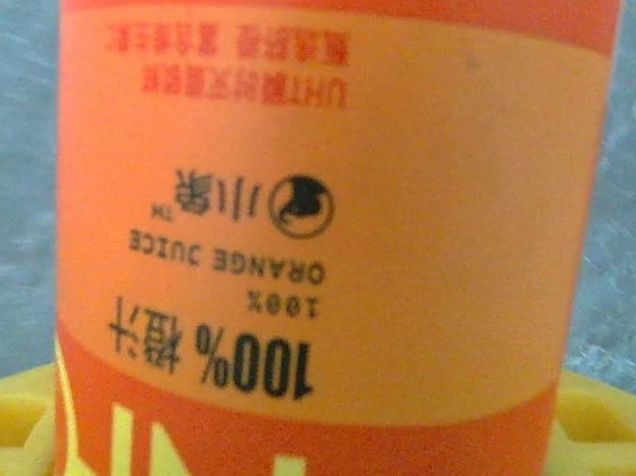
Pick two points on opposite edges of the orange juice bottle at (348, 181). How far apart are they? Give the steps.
Actual size ~ 6.2 cm
Edges: (59, 175), (590, 187)
Size in pixels = sqrt((590 - 59)**2 + (187 - 175)**2) = 531 px
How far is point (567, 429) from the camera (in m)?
0.067
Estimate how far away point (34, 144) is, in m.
0.280
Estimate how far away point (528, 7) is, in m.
0.048
